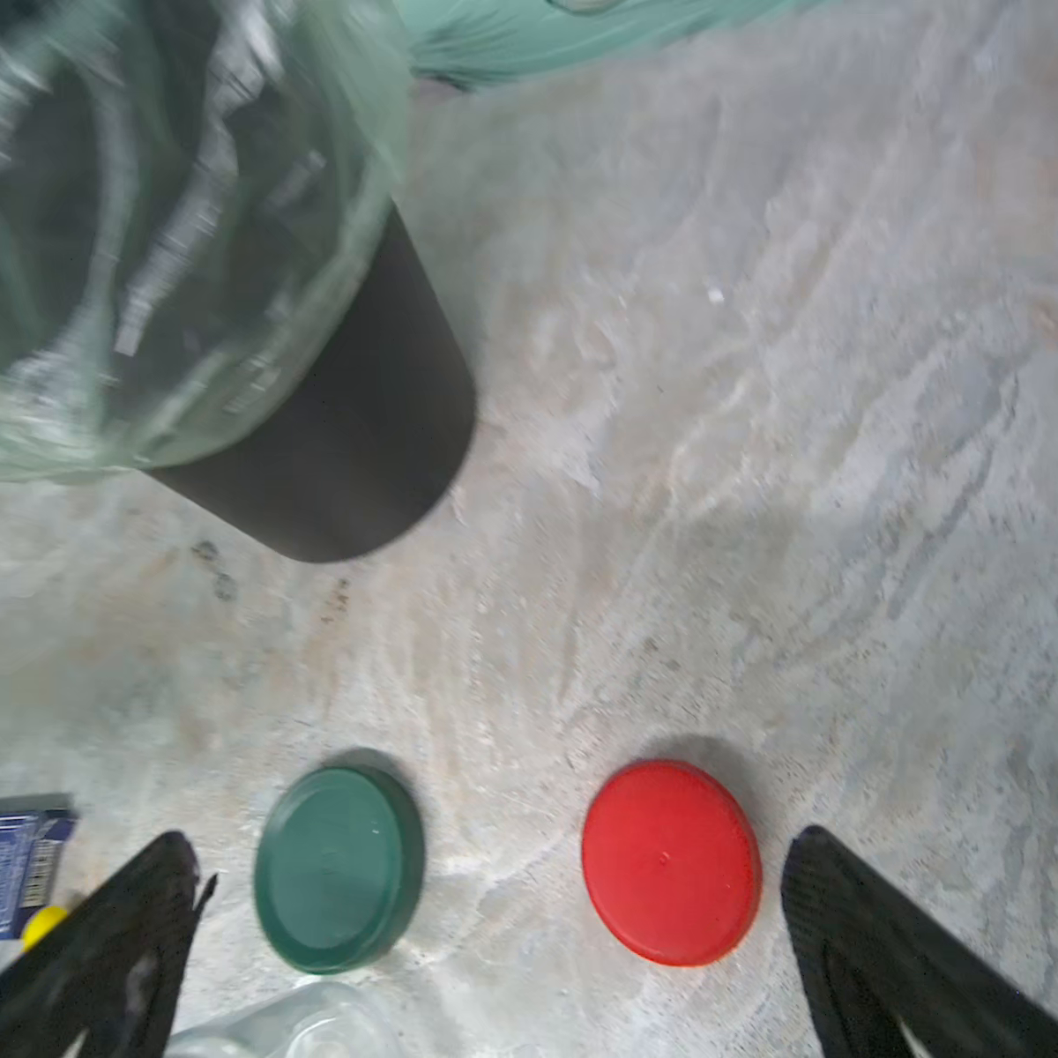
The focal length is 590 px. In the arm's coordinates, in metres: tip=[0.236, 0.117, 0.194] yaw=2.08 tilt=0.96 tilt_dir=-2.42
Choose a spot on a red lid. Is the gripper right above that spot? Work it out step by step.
Red lid: pixel (670, 857)
Spot straight below the gripper: (598, 851)
Offset right in the image ≈ 0.028 m
Offset up in the image ≈ -0.002 m
Image right, in the arm's axes = (cos(yaw), sin(yaw)) = (cos(2.08), sin(2.08)) = (-0.487, 0.873)
Image up, in the arm's axes = (-sin(yaw), cos(yaw)) = (-0.873, -0.487)
Move = offset right × image right + offset up × image up = 0.028 × (-0.487, 0.873) + (-0.002) × (-0.873, -0.487) = (-0.012, 0.025) m
New position = tip + move = (0.236, 0.117) + (-0.012, 0.025) = (0.224, 0.142) m
Distance to move = √((-0.012)² + 0.025²) = 0.028 m
Lined up (within 0.02 m)? 0.028 ≥ 0.02, so no
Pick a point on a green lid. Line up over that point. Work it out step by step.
Green lid: pixel (341, 853)
Spot straight below the gripper: (598, 851)
Offset right in the image ≈ -0.121 m
Offset up in the image ≈ -0.003 m
Image right, in the arm's axes = (cos(yaw), sin(yaw)) = (cos(2.08), sin(2.08)) = (-0.487, 0.873)
Image up, in the arm's axes = (-sin(yaw), cos(yaw)) = (-0.873, -0.487)
Move = offset right × image right + offset up × image up = -0.121 × (-0.487, 0.873) + (-0.003) × (-0.873, -0.487) = (0.062, -0.104) m
New position = tip + move = (0.236, 0.117) + (0.062, -0.104) = (0.298, 0.013) m
Distance to move = √(0.062² + (-0.104)²) = 0.121 m
Already lined up (within 0.02 m)? 0.121 ≥ 0.02, so no
